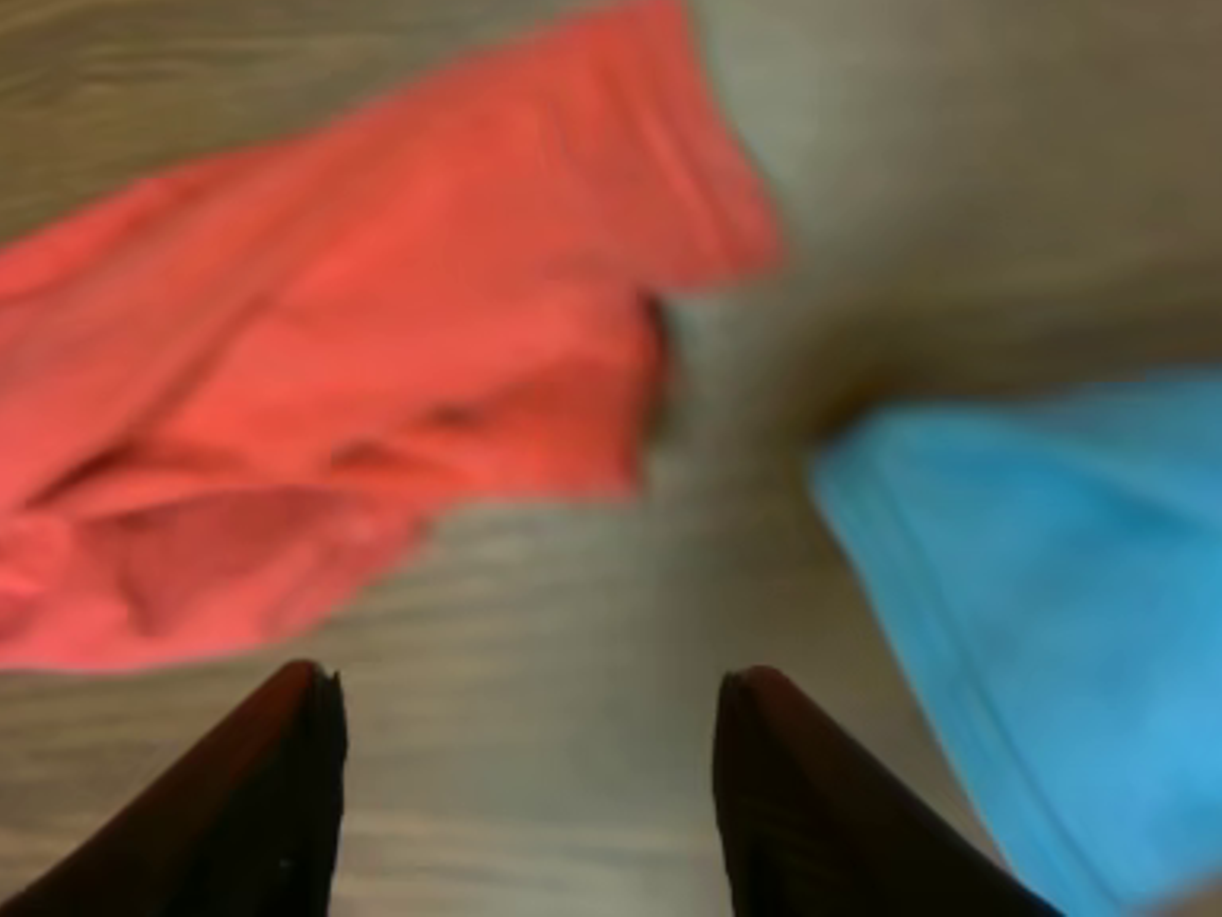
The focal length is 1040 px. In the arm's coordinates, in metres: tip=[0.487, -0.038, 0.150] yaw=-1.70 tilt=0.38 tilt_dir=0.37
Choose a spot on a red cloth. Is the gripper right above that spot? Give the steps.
Red cloth: at (77, 469)
Spot straight below the gripper: (650, 428)
Gap right in the image ≈ -0.136 m
Gap up in the image ≈ -0.012 m
Image right, in the arm's axes = (cos(yaw), sin(yaw)) = (cos(-1.70), sin(-1.70)) = (-0.129, -0.992)
Image up, in the arm's axes = (-sin(yaw), cos(yaw)) = (0.992, -0.129)
Move = gap right × image right + gap up × image up = -0.136 × (-0.129, -0.992) + (-0.012) × (0.992, -0.129) = (0.006, 0.136) m
Target = tip + move = (0.487, -0.038) + (0.006, 0.136) = (0.493, 0.098) m
Length of the move = √(0.006² + 0.136²) = 0.136 m
Lined up (within 0.02 m)? 0.136 ≥ 0.02, so no
